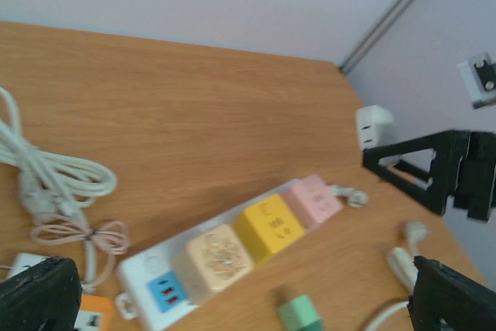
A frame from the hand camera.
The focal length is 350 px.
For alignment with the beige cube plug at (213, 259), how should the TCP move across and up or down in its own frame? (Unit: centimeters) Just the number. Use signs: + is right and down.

(-2.9, 16.7)

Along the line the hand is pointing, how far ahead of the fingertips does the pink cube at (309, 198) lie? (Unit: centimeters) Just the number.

30.6

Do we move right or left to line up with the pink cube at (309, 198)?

right

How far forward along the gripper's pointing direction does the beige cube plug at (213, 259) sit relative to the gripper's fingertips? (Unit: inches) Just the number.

7.4

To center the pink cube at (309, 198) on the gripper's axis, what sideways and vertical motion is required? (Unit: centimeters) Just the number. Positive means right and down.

(8.3, 17.4)

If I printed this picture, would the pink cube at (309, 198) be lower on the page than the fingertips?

no

